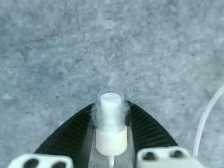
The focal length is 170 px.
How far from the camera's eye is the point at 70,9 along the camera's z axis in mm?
98

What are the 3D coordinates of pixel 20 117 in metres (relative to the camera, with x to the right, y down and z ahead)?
(-0.072, 0.026, 0.133)

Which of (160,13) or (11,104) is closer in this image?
(160,13)

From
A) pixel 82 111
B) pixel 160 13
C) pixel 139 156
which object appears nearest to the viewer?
pixel 139 156

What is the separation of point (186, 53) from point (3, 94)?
0.434ft

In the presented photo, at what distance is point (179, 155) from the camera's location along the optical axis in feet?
0.249

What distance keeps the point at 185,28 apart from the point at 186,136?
0.262 ft

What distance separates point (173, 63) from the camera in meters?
0.107

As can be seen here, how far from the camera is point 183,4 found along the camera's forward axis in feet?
0.307

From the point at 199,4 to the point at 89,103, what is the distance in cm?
9.2

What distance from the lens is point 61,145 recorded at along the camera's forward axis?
0.086 m

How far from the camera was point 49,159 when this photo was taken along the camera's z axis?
7.4 cm

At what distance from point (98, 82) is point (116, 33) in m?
0.035

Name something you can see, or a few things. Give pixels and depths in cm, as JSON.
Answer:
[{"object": "thin white tube", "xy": [207, 107], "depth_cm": 11.8}]

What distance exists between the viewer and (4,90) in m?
0.124

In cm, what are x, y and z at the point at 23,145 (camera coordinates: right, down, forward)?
(-7.6, 5.3, 14.5)

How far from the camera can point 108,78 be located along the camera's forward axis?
0.376 ft
